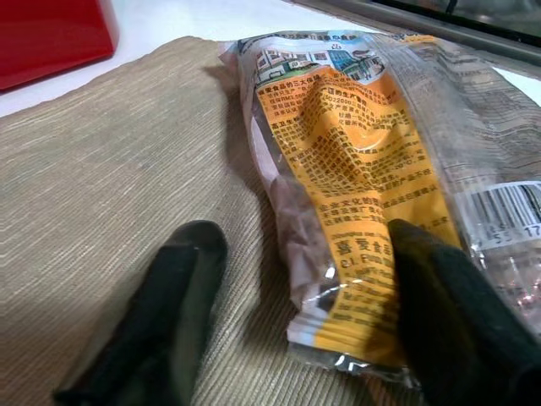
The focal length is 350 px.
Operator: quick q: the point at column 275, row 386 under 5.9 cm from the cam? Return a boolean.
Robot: false
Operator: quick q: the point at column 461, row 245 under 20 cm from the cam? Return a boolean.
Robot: true
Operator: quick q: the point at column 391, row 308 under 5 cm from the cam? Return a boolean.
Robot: false
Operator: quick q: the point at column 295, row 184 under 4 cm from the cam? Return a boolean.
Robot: false
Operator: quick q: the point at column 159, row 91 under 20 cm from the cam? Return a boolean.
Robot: true
